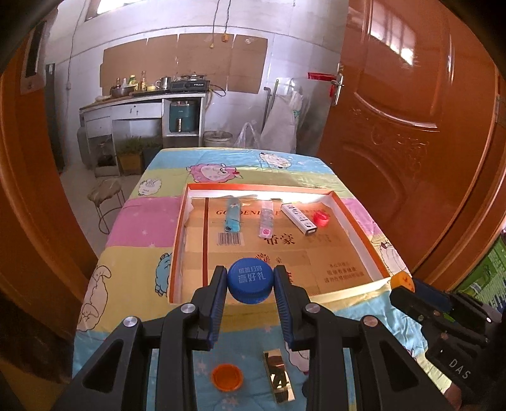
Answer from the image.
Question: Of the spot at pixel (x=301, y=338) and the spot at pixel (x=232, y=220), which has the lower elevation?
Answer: The spot at pixel (x=232, y=220)

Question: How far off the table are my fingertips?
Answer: About 103 mm

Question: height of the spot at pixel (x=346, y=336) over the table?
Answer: About 147 mm

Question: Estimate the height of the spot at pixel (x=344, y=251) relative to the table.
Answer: About 0 mm

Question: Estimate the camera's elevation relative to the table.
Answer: About 214 mm

